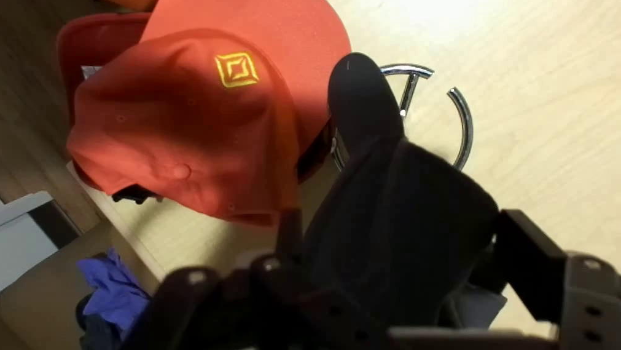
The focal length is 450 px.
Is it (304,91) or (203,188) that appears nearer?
(203,188)

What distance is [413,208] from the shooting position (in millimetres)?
176

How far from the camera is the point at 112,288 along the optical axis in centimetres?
76.4

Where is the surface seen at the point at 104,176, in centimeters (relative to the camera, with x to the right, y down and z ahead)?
(-17.2, 0.2, 37.9)

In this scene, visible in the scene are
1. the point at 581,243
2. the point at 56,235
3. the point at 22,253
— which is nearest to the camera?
the point at 581,243

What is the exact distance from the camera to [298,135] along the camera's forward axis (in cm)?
38.6

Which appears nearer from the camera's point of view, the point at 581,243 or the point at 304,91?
the point at 304,91

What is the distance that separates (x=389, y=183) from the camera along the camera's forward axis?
7.18 inches

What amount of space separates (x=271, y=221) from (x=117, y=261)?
522 millimetres

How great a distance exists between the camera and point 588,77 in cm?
38.6

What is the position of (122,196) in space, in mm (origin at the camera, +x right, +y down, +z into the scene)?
(-172, 20, 414)

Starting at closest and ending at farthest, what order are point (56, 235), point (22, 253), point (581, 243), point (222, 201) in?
point (222, 201) → point (581, 243) → point (22, 253) → point (56, 235)

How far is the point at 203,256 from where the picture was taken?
0.496 metres

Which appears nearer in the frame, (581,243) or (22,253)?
(581,243)

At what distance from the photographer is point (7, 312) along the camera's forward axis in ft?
3.263

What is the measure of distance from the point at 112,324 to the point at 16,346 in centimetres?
36.7

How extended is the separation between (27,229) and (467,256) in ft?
4.737

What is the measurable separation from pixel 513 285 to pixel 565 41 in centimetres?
31.5

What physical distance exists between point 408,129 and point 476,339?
0.342 meters

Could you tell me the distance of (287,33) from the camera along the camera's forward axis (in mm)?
367

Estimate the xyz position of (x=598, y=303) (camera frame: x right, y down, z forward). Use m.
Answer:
(0.061, 0.027, 0.095)

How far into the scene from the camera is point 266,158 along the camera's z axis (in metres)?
0.356

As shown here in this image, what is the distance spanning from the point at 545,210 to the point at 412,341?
38.6 cm
